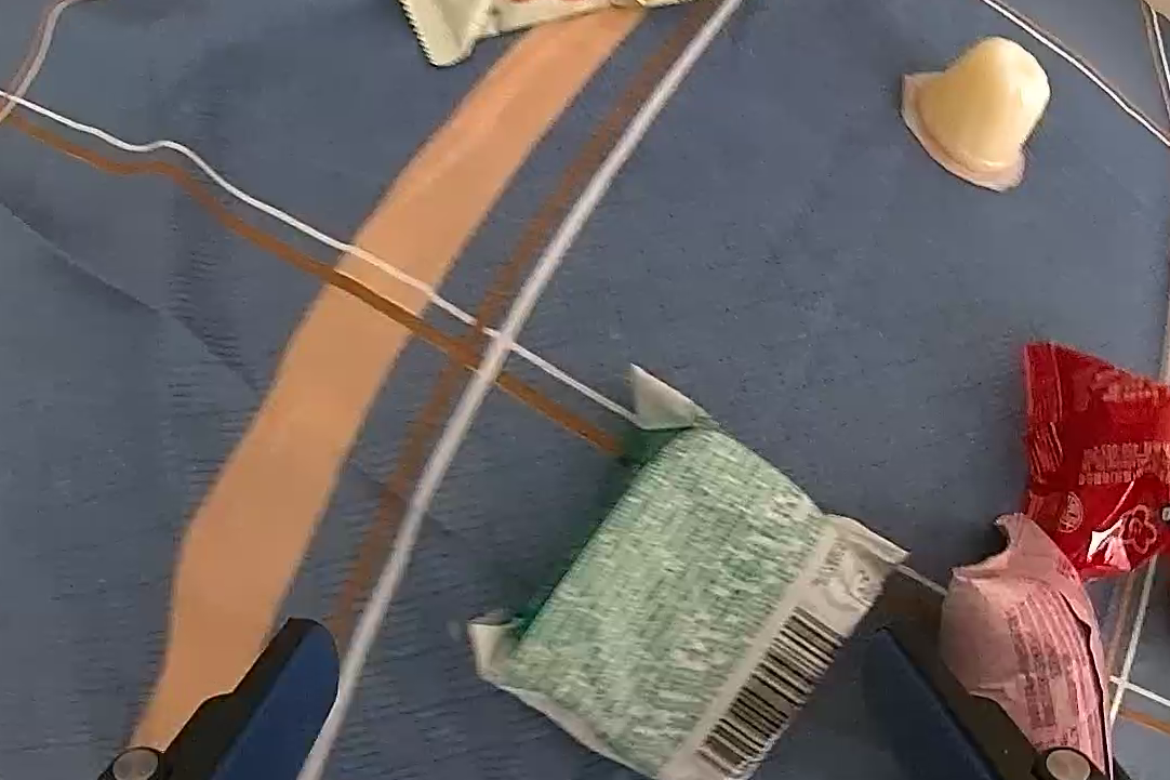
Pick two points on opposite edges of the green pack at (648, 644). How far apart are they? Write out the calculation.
Real size ~ 6.1 cm
Edge pixels: (583, 745), (769, 462)
Apparent size = sqrt((769 - 583)**2 + (745 - 462)**2) = 339 px
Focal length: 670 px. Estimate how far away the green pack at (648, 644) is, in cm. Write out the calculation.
Depth = focal length * real size / apparent size = 670 * 6.1 / 339 = 12.1 cm
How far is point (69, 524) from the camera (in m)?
0.125
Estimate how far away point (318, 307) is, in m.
0.142
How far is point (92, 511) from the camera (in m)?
0.126
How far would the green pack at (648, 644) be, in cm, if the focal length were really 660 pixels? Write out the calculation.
Depth = focal length * real size / apparent size = 660 * 6.1 / 339 = 11.9 cm
